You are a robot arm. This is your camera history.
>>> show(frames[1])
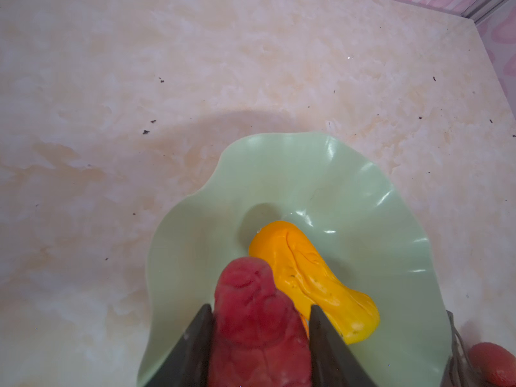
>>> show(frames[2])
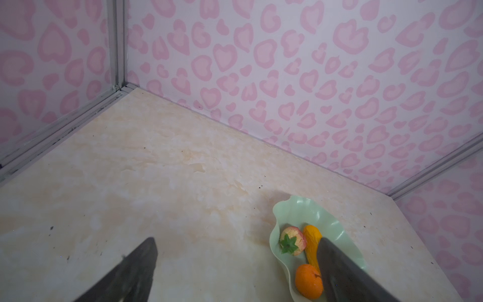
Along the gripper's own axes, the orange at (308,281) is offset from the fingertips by 13.3 cm to the right, 24.2 cm down and 10.9 cm forward.
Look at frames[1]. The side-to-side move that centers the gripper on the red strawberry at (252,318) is 0.2 cm to the left.
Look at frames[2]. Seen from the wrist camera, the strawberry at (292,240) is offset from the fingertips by 11.6 cm to the right.
